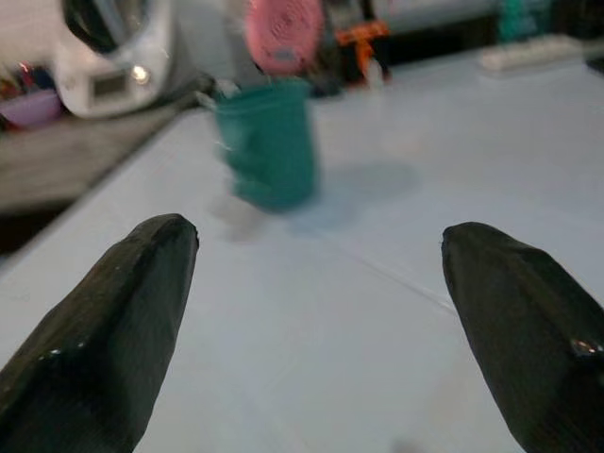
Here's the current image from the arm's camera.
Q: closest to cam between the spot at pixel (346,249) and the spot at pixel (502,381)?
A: the spot at pixel (502,381)
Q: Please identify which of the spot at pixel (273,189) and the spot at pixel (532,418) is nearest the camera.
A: the spot at pixel (532,418)
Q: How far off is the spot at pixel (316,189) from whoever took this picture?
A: approximately 36.1 centimetres
